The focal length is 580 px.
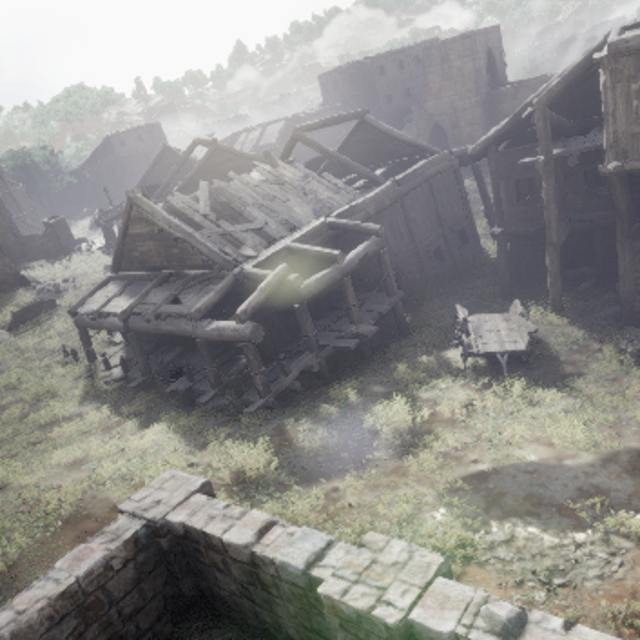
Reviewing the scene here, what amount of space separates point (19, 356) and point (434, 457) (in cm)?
2198

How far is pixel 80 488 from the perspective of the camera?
581 inches

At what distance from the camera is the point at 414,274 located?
86.4 feet

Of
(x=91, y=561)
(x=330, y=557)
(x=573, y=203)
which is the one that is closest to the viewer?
(x=330, y=557)

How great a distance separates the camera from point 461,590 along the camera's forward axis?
23.2 feet

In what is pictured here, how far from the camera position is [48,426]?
20250mm

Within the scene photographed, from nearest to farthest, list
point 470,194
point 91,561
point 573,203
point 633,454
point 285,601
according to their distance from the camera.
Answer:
1. point 285,601
2. point 91,561
3. point 633,454
4. point 573,203
5. point 470,194

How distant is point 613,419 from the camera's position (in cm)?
1428

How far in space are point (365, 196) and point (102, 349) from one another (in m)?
14.1

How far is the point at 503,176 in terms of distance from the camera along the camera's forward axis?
22.3 m

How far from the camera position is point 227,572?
31.5 feet

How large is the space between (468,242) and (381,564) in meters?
24.0

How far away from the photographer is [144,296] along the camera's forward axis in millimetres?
21875

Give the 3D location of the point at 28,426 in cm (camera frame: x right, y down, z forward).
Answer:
(-1040, 383, 2045)

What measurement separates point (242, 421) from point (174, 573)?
6783 mm

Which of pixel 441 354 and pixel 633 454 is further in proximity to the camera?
pixel 441 354

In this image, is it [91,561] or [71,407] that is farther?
[71,407]

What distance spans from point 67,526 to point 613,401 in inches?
549

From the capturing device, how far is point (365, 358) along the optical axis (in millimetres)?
20747

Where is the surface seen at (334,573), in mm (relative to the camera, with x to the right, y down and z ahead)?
(196, 3476, 7773)

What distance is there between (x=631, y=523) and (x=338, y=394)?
849cm

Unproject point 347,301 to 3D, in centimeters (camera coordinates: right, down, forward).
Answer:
(94, -60, 2018)

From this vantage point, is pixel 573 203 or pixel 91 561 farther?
pixel 573 203
